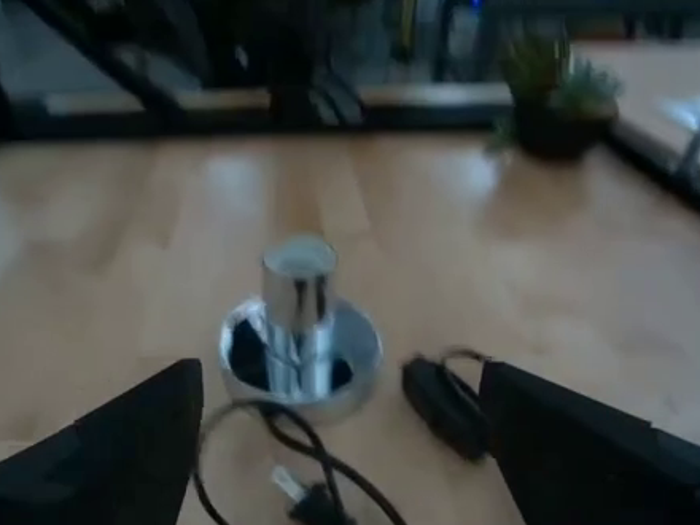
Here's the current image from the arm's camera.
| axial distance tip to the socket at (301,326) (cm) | 15 |
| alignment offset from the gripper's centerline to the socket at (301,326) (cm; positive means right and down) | -1, 6 |
